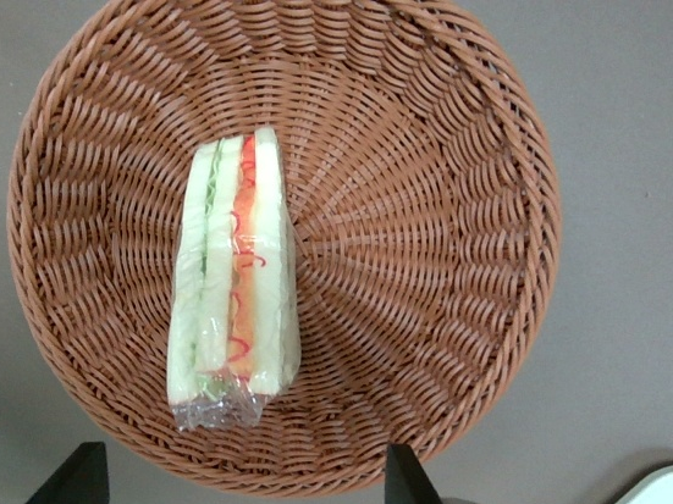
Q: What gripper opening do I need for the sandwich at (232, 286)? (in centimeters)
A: 5.8 centimeters.
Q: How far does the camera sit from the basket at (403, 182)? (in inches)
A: 10.7 inches.
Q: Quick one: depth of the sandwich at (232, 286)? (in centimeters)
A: 20.8 centimeters.
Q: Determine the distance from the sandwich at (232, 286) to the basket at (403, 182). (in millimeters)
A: 127 millimeters.
